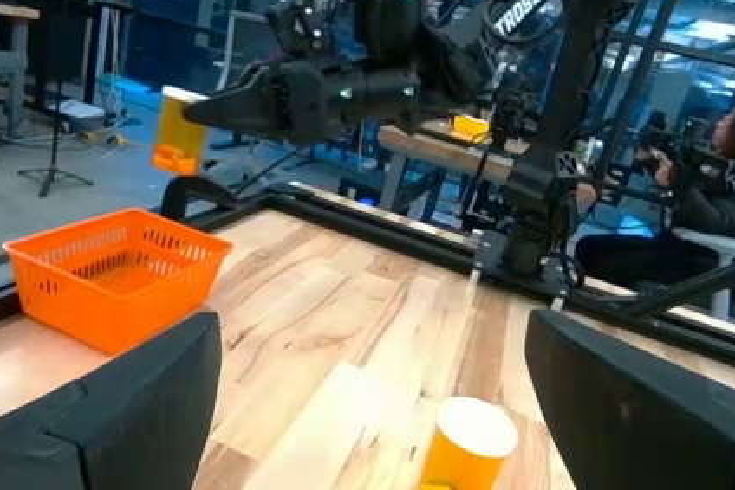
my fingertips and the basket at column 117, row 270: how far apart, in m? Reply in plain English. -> Looks like 0.444 m.
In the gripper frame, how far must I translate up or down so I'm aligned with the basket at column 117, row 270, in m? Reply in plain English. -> The gripper should go 0.144 m down.
